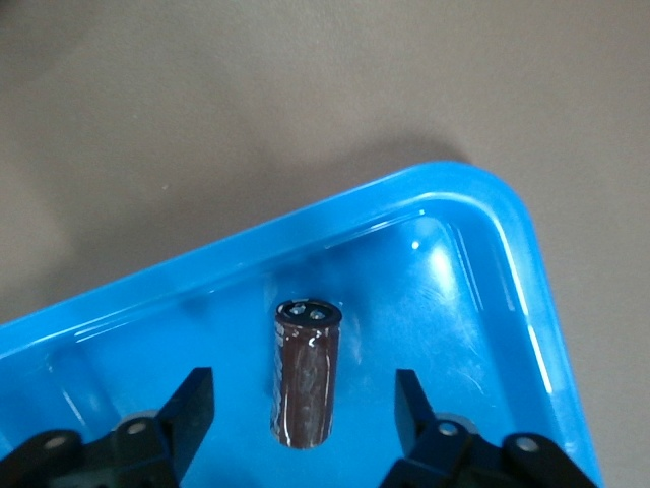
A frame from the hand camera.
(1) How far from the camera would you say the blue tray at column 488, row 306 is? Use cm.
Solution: 17.8 cm.
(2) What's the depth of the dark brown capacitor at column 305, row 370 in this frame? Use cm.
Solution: 16.5 cm.
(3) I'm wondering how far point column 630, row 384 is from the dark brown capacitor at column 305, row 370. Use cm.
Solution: 16.1 cm.
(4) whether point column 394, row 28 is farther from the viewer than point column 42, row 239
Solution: No.
